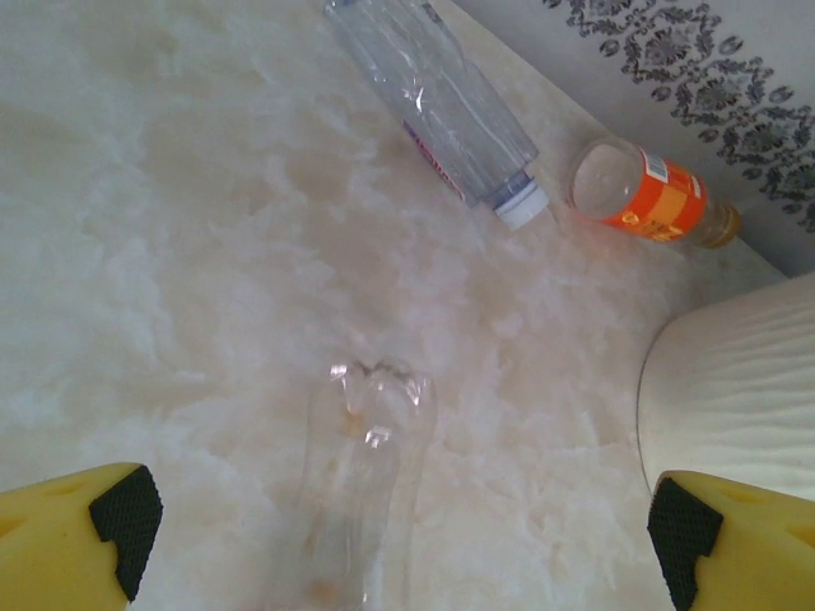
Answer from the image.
Printed on a clear overhead transparency and flipped over, which side of the bottle seen at [448, 107] would the barcode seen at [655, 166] show up on, right or left? Answer: left
After a 180-degree roll of the camera about its lens axis, is the bottle seen at [448, 107] pictured to the right or left of the barcode? Answer: right
